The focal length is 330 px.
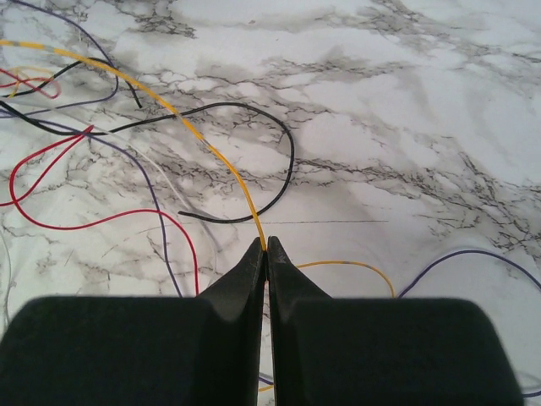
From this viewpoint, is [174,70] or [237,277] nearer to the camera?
[237,277]

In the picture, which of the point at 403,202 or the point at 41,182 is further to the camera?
the point at 41,182

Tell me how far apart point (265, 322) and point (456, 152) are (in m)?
0.261

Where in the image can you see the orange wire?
(211, 150)

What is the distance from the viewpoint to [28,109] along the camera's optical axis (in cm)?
30.4

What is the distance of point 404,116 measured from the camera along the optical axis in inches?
10.49

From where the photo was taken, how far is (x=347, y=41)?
296 millimetres

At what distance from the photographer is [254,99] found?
0.934ft

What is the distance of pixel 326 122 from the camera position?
27.1 centimetres

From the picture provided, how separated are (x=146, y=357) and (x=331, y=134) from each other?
254 millimetres

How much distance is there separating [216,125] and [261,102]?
43 mm

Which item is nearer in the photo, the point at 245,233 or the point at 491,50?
the point at 245,233

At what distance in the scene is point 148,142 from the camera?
0.919 ft

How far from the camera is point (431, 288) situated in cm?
22.2

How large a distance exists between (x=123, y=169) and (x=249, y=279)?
220mm

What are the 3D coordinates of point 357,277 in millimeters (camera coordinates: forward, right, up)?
(229, 59, -50)

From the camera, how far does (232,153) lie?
26.9cm

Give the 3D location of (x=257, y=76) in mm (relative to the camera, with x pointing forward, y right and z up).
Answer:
(292, -13, 113)
